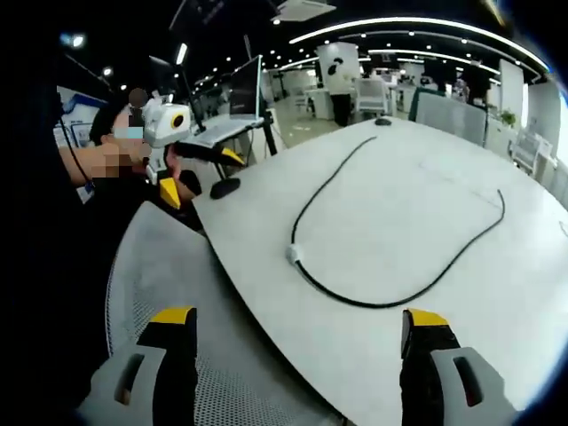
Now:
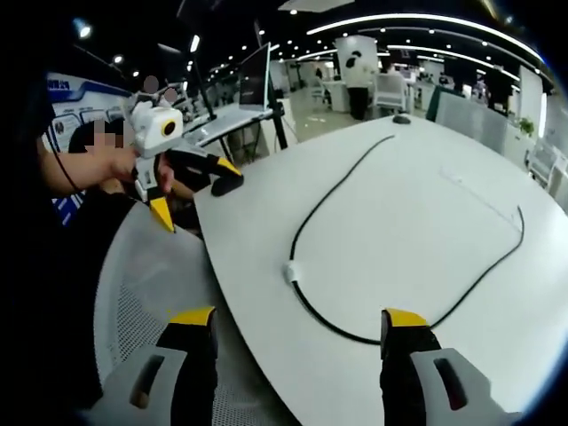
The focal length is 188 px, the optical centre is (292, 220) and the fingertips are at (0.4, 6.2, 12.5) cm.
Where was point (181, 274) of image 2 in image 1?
[189, 266]
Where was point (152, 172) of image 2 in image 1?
[162, 160]
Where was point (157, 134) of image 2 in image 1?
[167, 126]
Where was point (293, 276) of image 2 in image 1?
[296, 256]
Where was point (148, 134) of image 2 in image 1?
[159, 126]
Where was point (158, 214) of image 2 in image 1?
[167, 192]
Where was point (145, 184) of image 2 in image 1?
[155, 167]
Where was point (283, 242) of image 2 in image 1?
[283, 230]
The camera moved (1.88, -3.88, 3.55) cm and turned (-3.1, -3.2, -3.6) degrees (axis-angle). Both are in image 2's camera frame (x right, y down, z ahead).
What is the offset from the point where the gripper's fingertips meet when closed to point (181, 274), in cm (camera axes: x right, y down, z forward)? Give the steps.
In image 1: (189, 266)
Lens distortion: too large to triangulate
Estimated depth ≈ 26.9 cm
Right of the camera ≈ -18.8 cm
Down from the camera ≈ 9.2 cm
Offset = (right, down, depth) − fingertips = (-18.8, 9.2, 26.9) − (0.4, 6.2, 12.5) = (-19.2, 3.0, 14.4) cm
Would closing now pinch that exact spot? no
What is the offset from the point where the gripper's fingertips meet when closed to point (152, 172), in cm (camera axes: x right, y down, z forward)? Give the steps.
In image 1: (162, 160)
Lens distortion: too large to triangulate
Estimated depth ≈ 20.4 cm
Right of the camera ≈ -19.7 cm
Down from the camera ≈ -6.7 cm
Offset = (right, down, depth) − fingertips = (-19.7, -6.7, 20.4) − (0.4, 6.2, 12.5) = (-20.1, -12.9, 7.9) cm
Would closing now pinch that exact spot? no
